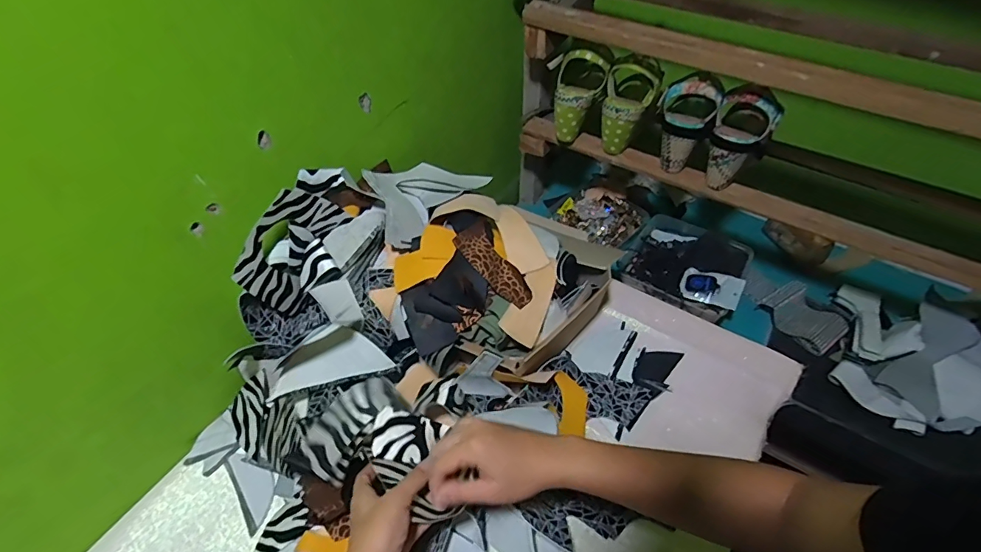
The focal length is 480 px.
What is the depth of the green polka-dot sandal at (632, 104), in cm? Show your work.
Endpoints: (639, 55), (615, 155)
Actual size ~ 16.3 cm
Apparent size = sqrt((639 - 615)**2 + (155 - 55)**2) = 103 px
Depth = focal length * actual size / apparent size = 480 * 16.3 / 103 = 76.0 cm
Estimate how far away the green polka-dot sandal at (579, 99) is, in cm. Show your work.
Endpoints: (590, 48), (559, 142)
Actual size ~ 16.1 cm
Apparent size = sqrt((590 - 559)**2 + (142 - 48)**2) = 99 px
Depth = focal length * actual size / apparent size = 480 * 16.1 / 99 = 78.1 cm
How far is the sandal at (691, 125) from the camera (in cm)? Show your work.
Endpoints: (709, 73), (661, 168)
Actual size ~ 16.2 cm
Apparent size = sqrt((709 - 661)**2 + (168 - 73)**2) = 106 px
Depth = focal length * actual size / apparent size = 480 * 16.2 / 106 = 73.4 cm
